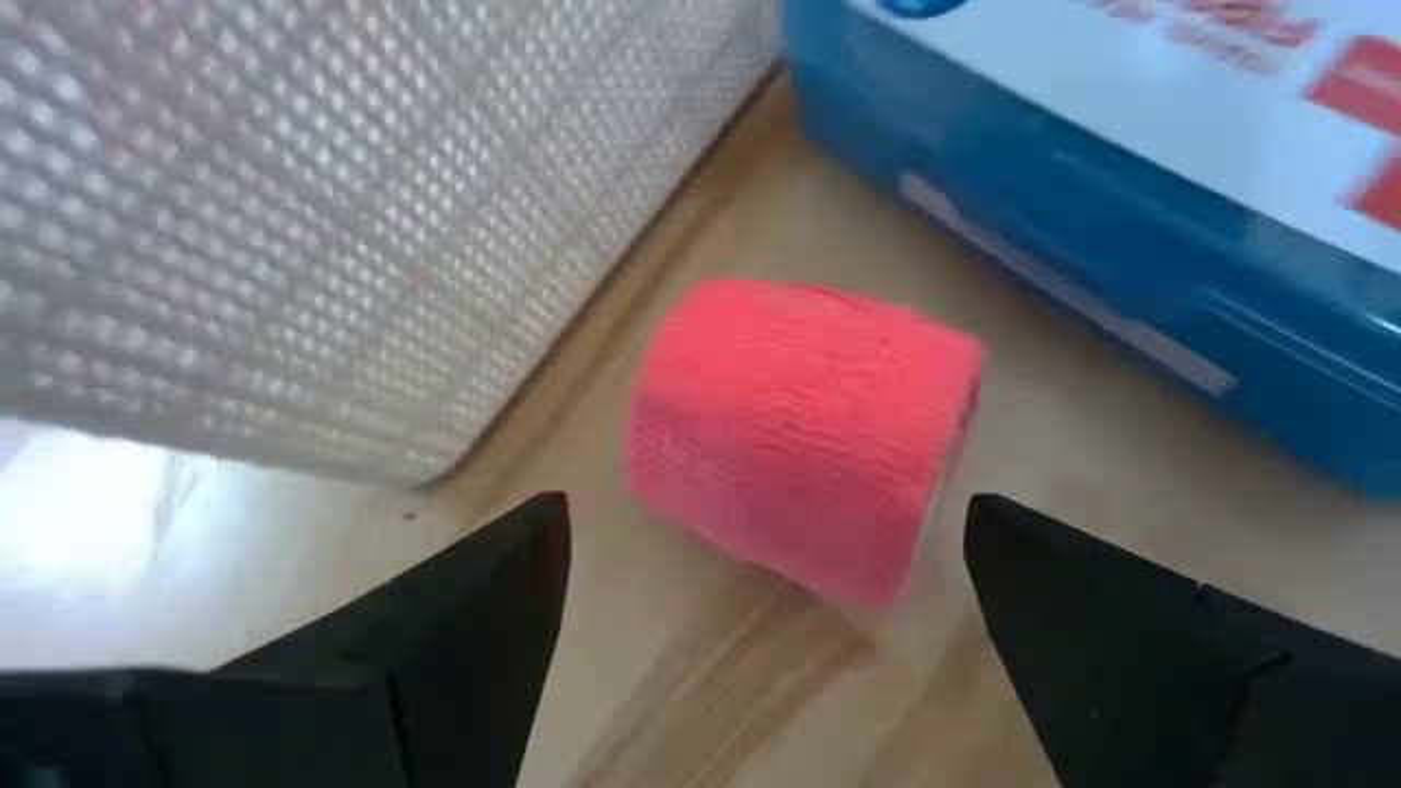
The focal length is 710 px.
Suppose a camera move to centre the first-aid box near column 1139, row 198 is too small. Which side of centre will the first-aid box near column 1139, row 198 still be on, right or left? right
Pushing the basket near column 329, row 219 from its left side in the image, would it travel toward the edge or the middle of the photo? the middle
